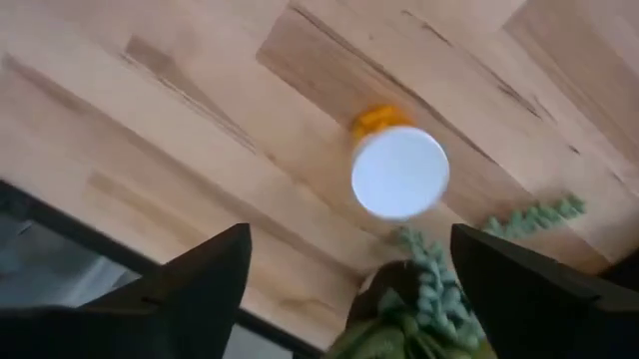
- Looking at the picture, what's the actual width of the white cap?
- 1.7 inches.
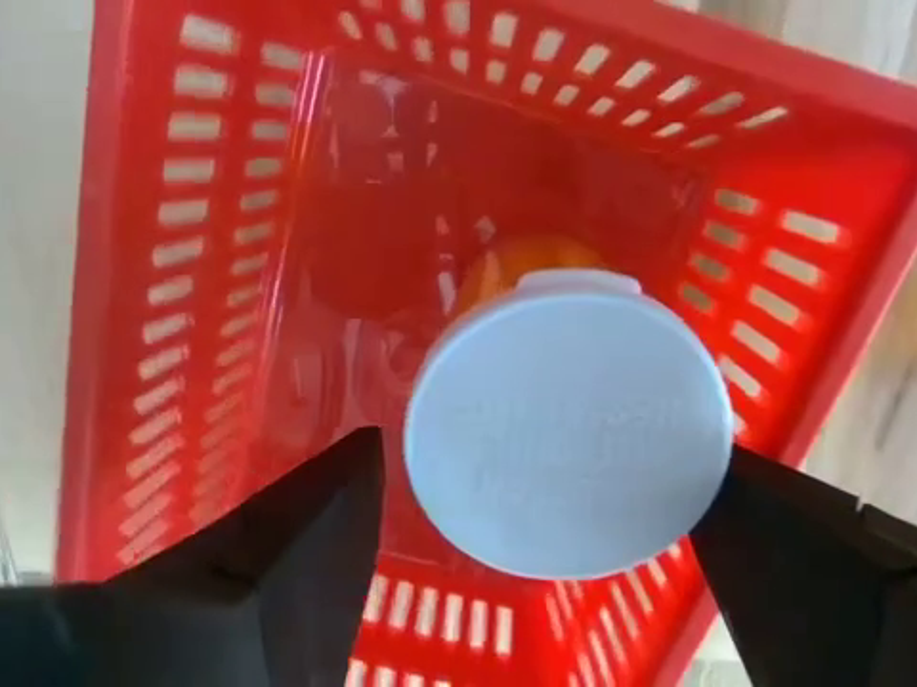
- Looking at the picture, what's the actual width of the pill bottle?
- 1.7 inches.
